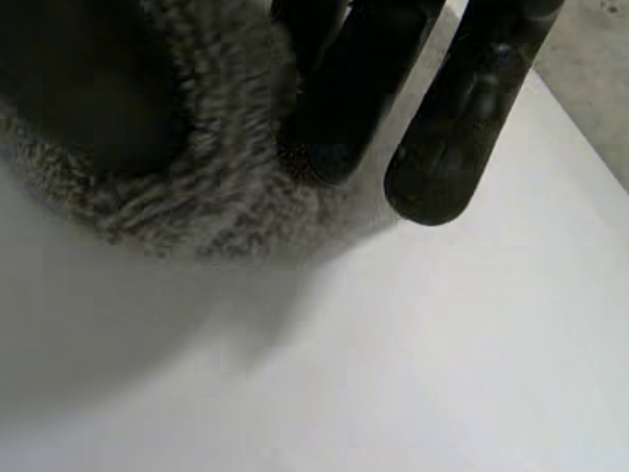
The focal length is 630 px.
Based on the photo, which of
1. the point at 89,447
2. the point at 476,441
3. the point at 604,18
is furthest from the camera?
the point at 604,18

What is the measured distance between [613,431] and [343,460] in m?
0.157

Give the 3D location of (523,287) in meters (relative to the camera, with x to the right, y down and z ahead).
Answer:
(0.083, 0.020, 0.262)

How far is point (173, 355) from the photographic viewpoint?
11.9 centimetres

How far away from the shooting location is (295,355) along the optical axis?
145 mm

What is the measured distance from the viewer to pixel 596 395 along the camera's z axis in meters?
0.258

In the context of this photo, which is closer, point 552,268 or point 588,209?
point 552,268

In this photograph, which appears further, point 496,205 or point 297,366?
point 496,205

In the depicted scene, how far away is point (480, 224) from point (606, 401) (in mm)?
84

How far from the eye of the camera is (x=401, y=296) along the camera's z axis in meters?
0.188

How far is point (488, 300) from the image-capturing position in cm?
23.0

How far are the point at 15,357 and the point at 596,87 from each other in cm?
59.1

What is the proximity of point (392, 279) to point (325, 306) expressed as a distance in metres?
0.034

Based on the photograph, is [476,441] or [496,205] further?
[496,205]

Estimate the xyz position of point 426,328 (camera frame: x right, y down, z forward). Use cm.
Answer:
(3.3, 2.7, 19.1)

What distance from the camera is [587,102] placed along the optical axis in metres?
0.589

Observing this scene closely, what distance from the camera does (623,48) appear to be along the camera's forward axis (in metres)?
0.565

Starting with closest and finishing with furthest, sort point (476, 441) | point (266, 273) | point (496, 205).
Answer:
point (266, 273) → point (476, 441) → point (496, 205)

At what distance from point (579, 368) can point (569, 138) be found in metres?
0.326

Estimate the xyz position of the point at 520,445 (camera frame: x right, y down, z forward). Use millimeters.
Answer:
(61, 62, 196)

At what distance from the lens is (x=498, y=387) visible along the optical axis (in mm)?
204

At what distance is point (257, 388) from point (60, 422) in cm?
4.5

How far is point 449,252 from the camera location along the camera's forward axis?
227 mm
